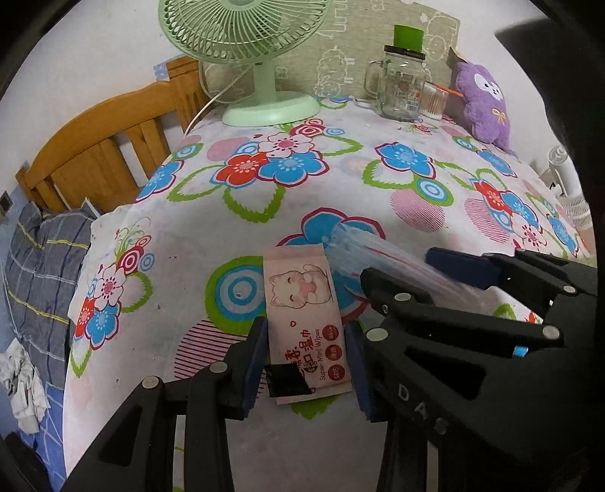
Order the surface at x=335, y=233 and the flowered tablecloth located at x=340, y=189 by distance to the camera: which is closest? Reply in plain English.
When the surface at x=335, y=233 and the flowered tablecloth located at x=340, y=189 are compared by distance to the camera, the closer is the surface at x=335, y=233.
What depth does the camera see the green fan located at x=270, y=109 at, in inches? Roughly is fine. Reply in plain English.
From where the picture was taken, the green fan located at x=270, y=109 is about 12 inches away.
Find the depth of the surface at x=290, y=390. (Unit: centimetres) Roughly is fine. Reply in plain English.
The camera is separated from the surface at x=290, y=390 by 10 centimetres.
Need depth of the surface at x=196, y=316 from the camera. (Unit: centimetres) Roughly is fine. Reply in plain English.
The surface at x=196, y=316 sits 13 centimetres from the camera.
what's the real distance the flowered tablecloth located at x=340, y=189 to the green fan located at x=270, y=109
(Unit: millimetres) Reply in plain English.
A straight line from the flowered tablecloth located at x=340, y=189 to the green fan located at x=270, y=109 would be 211 millimetres long.
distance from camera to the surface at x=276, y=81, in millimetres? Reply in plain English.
Looking through the camera, the surface at x=276, y=81 is about 380 millimetres away.
